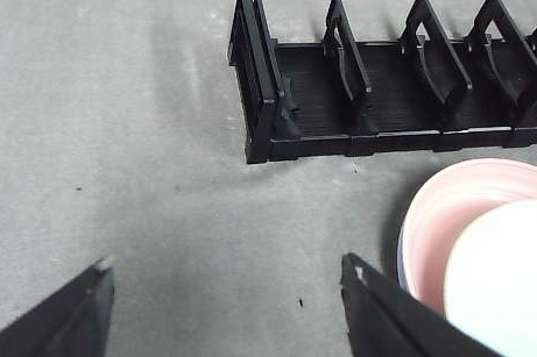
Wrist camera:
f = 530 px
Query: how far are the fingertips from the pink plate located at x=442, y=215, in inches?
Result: roughly 13 inches
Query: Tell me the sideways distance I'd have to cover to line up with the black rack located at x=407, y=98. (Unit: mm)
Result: right 155 millimetres
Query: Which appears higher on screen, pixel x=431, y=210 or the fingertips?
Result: pixel x=431, y=210
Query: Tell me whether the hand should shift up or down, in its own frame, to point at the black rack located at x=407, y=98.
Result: down
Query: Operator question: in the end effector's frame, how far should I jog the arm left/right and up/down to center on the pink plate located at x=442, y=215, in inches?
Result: right 6 inches / down 5 inches
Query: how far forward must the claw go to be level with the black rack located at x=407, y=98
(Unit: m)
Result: roughly 0.34 metres
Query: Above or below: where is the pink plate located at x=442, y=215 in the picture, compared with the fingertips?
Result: above
